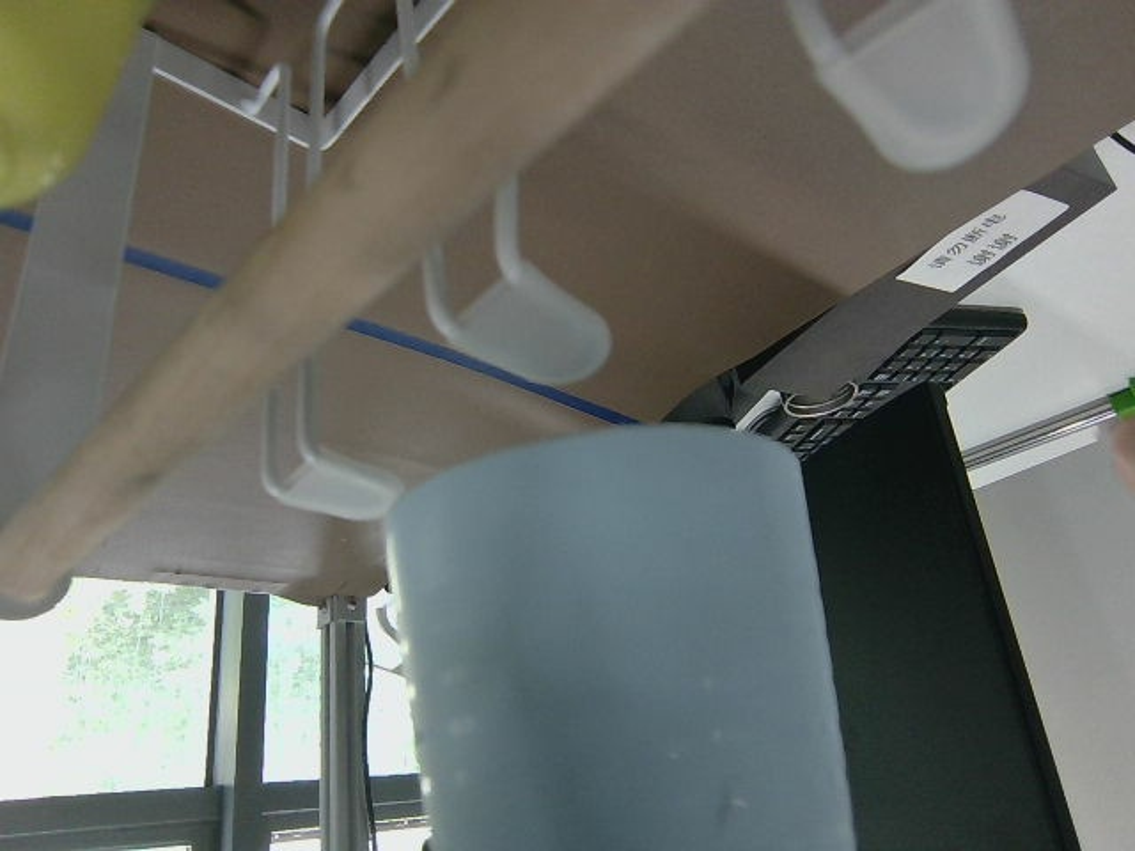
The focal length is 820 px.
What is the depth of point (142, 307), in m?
0.36
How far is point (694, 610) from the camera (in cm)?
10.0
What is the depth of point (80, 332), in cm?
19.0
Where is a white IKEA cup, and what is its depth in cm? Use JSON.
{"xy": [609, 589], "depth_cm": 9.9}
